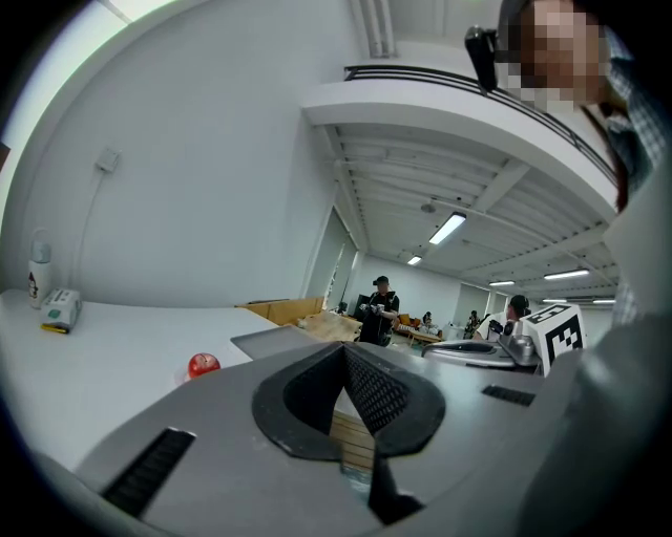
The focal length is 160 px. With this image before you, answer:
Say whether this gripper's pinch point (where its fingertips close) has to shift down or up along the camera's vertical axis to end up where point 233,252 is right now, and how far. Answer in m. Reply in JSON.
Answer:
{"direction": "up", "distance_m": 0.149}

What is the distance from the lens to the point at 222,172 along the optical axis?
26.31 inches

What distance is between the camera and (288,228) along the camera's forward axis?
54.84 inches

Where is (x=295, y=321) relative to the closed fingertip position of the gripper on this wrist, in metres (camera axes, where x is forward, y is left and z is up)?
(1.682, 0.528, -0.596)

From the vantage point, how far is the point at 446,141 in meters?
1.10

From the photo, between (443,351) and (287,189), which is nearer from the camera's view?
(443,351)

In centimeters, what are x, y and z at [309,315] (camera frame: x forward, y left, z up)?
(221.9, 43.6, -70.0)

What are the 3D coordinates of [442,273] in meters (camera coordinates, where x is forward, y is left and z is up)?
(4.412, -3.202, -0.191)

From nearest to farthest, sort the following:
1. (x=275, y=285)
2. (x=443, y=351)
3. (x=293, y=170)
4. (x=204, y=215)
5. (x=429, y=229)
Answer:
(x=443, y=351)
(x=204, y=215)
(x=293, y=170)
(x=275, y=285)
(x=429, y=229)

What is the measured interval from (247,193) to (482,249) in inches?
169.92

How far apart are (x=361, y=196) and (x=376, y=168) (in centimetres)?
82.7

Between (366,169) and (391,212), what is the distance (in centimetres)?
116.5

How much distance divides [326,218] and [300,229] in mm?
575

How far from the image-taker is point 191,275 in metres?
0.66

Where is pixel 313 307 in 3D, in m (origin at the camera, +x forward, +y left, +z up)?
(2.344, 0.393, -0.621)

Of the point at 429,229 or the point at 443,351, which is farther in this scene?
the point at 429,229

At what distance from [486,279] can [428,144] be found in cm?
485.1

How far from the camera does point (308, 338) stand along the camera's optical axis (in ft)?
2.35

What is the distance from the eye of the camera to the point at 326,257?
9.841ft

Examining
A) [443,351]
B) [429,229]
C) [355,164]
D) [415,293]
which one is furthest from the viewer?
[415,293]

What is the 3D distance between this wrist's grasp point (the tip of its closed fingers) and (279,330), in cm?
70.6

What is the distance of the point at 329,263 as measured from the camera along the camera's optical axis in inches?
127.31

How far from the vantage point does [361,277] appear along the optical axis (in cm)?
497.9

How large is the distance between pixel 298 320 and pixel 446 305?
451.1 centimetres

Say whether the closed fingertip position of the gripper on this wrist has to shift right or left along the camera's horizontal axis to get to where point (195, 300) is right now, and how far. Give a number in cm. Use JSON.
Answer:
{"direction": "left", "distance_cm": 80.8}

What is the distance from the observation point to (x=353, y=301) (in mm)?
4886

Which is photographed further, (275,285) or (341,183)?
(341,183)
